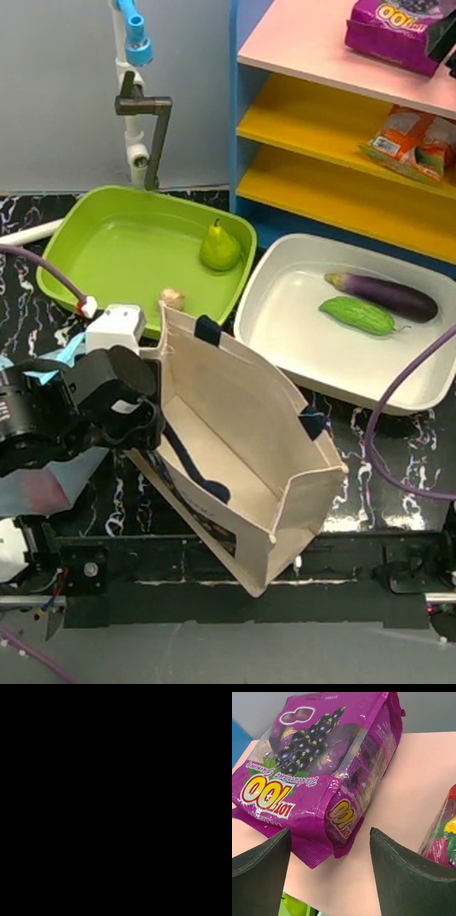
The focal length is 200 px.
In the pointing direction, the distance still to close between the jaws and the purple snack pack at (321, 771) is 0.04 m.
